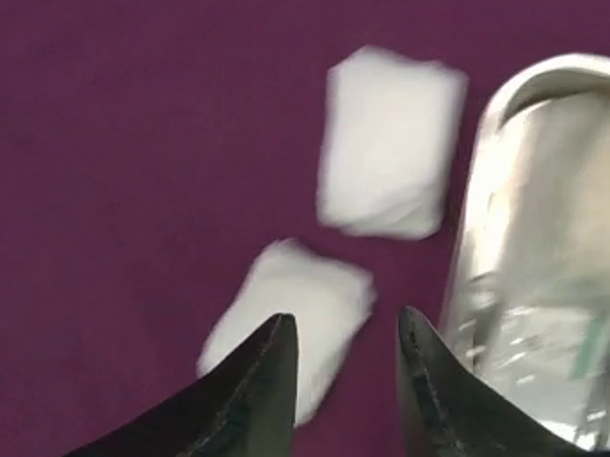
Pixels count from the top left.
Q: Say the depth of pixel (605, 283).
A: About 274 mm.
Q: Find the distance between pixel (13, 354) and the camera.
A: About 343 mm.
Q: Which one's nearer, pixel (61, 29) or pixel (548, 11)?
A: Pixel (548, 11).
